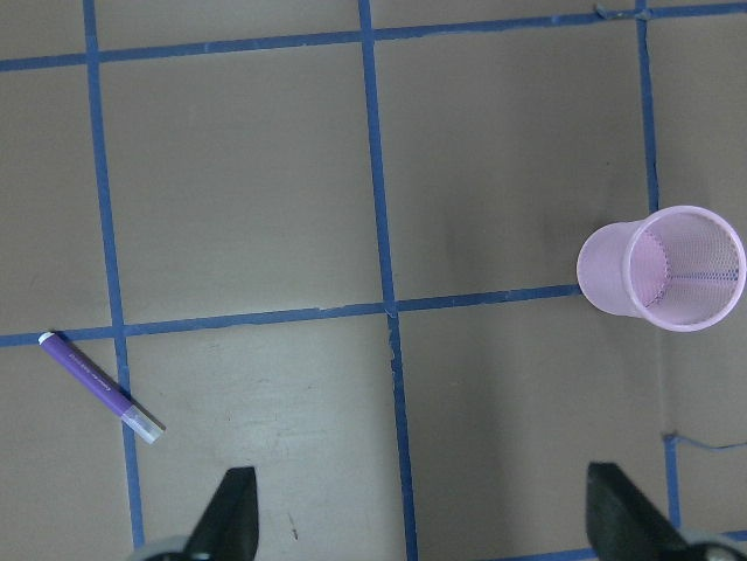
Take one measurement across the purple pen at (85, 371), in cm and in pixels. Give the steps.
Real span: about 13.3 cm
Opposite edges: (44, 334), (158, 437)
Span in the image = sqrt((158 - 44)^2 + (437 - 334)^2) = 154 px
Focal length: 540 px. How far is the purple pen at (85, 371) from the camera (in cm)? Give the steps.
Distance from the camera = focal length * real span / span in the image = 540 * 13.3 / 154 = 46.6 cm
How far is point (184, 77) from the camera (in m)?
0.47
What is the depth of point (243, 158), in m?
0.48
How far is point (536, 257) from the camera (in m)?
0.48
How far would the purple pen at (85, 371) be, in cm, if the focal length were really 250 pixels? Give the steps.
Distance from the camera = focal length * real span / span in the image = 250 * 13.3 / 154 = 21.6 cm
